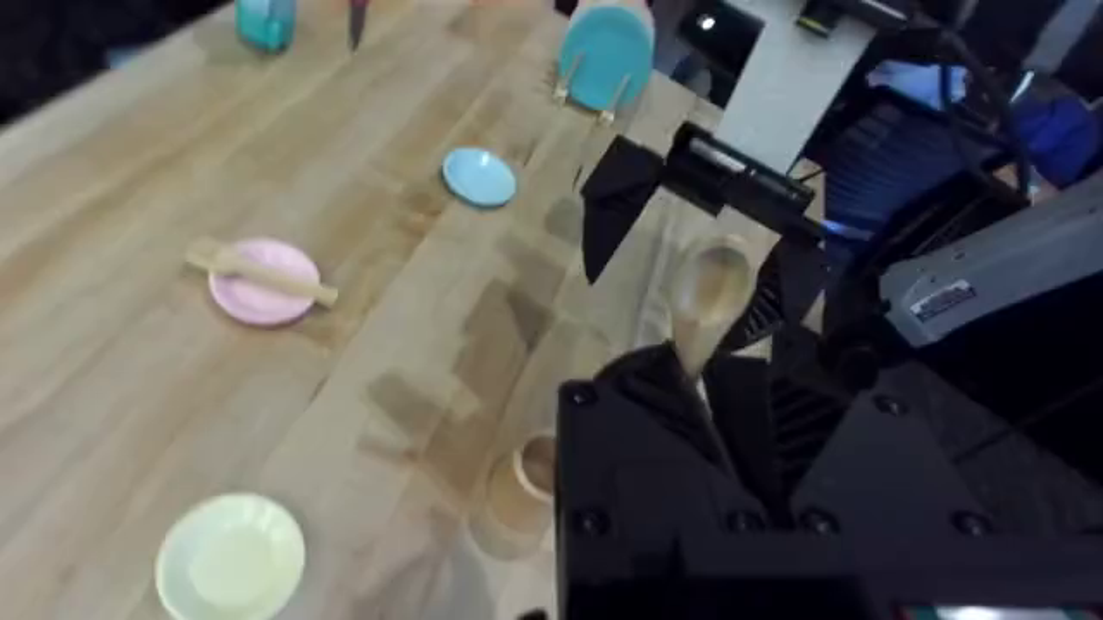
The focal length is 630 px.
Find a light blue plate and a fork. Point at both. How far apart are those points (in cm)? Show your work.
Light blue plate: pixel (478, 176), depth ≈ 66.8 cm
Fork: pixel (259, 274), depth ≈ 48.8 cm
Difference across the image ≈ 19.0 cm
Depth difference = 66.8 − 48.8 = 18.0 cm
Distance = √(difference across the image² + depth difference²) = √(19.0² + 18.0²) = 26.2 cm
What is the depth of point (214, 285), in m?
0.473
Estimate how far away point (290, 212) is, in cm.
55.3
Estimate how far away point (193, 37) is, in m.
0.631
